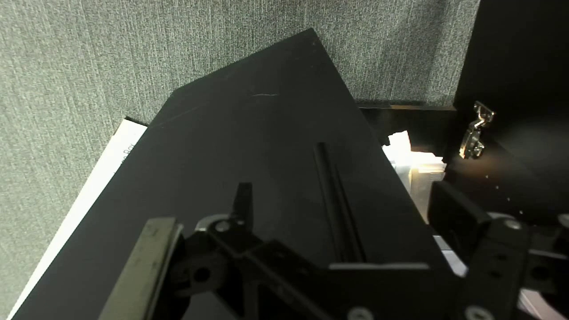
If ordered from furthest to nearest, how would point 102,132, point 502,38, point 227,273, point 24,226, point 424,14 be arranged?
point 24,226 > point 102,132 > point 424,14 > point 502,38 > point 227,273

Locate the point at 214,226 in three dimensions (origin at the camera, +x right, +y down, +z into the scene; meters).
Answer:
(-0.025, 0.023, 0.115)

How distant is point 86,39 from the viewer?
0.714 m

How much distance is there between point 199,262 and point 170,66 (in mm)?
722

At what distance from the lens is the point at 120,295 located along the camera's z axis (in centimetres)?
8.5

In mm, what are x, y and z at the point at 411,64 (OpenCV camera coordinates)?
(284, -220, 738)

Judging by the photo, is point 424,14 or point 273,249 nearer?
point 273,249

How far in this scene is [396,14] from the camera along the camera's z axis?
2.242ft

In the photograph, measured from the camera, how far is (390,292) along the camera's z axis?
0.291 ft

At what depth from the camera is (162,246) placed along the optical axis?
103 millimetres

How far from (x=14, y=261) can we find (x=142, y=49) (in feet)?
2.914

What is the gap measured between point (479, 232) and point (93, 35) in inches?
32.36

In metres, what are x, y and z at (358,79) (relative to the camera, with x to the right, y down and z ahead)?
(0.167, -0.190, 0.756)

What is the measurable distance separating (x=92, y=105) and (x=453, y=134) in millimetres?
834

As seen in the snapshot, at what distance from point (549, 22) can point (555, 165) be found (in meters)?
0.198

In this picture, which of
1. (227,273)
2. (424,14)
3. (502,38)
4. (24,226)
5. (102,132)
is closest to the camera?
(227,273)

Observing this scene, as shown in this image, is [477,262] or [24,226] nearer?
[477,262]

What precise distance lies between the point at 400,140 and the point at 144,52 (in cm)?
58.4

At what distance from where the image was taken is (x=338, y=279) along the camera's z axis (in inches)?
3.36

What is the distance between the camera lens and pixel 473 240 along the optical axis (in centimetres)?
12.9

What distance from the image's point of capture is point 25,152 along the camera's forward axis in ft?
2.828

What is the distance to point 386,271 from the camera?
0.318ft
